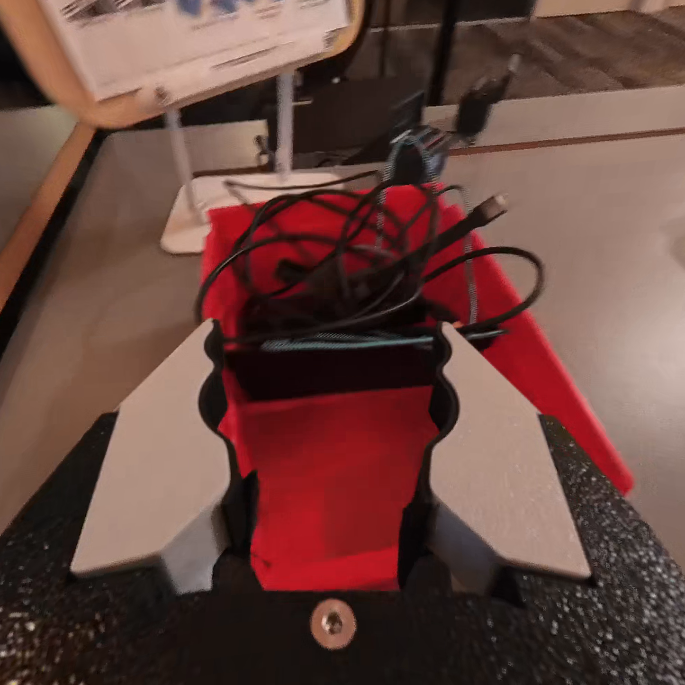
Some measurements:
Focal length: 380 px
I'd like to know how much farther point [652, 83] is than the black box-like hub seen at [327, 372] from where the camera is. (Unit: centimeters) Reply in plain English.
By about 231.9cm.
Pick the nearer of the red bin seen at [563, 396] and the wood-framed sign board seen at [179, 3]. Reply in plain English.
The red bin is in front.
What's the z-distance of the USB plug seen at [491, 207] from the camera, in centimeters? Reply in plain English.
Roughly 30.0cm.
